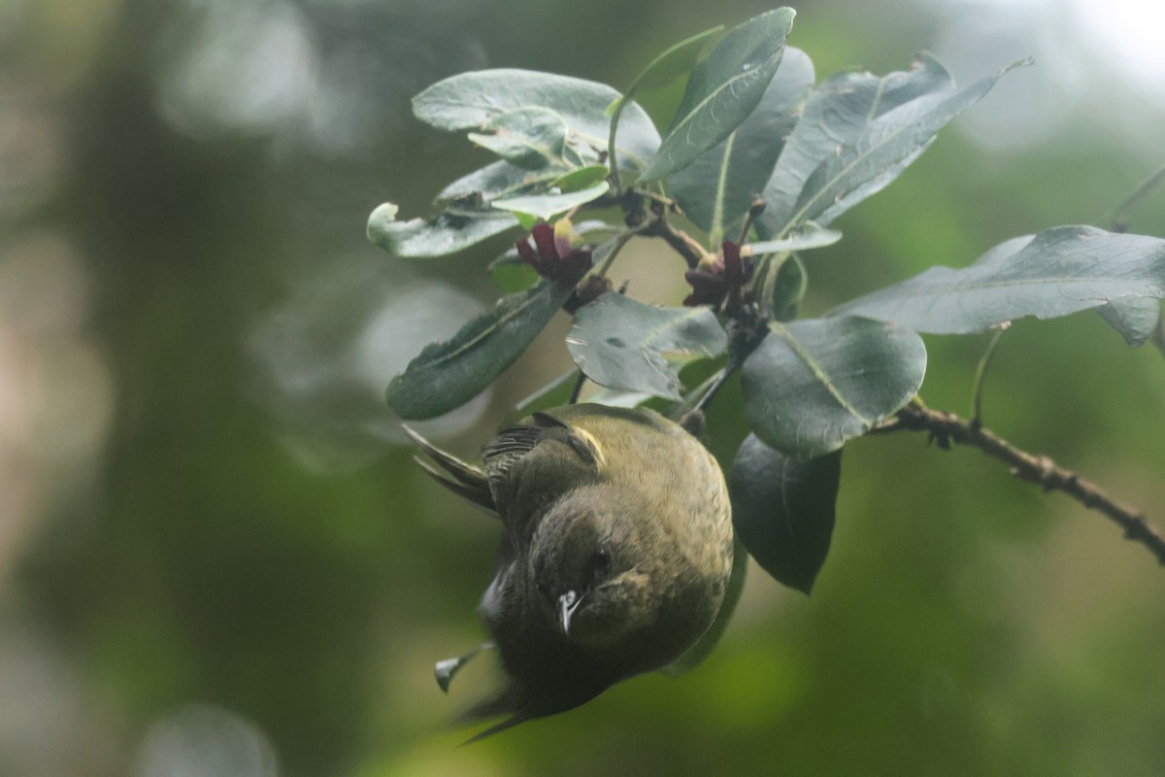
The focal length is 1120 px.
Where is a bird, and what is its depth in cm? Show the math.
Location: (592, 553)
Edge pixels: (534, 718), (639, 408)
Apparent size = √((639 − 534)² + (718 − 408)²) = 327 px
True size ≈ 8.2 cm
Depth = focal length × true size ÷ apparent size = 1120 × 8.2 ÷ 327 = 28.1 cm
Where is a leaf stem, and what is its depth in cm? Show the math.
Location: (982, 377)
Edge pixels: (972, 425), (1002, 325)
Apparent size = √((1002 − 972)² + (425 − 325)²) = 104 px
True size ≈ 3.3 cm
Depth = focal length × true size ÷ apparent size = 1120 × 3.3 ÷ 104 = 35.5 cm
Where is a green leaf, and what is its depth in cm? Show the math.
Location: (541, 92)
Edge pixels: (417, 94), (657, 132)
Apparent size = √((657 − 417)² + (132 − 94)²) = 243 px
True size ≈ 6.9 cm
Depth = focal length × true size ÷ apparent size = 1120 × 6.9 ÷ 243 = 31.8 cm
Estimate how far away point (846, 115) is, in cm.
32.6
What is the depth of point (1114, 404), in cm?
48.7
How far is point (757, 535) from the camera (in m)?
0.312
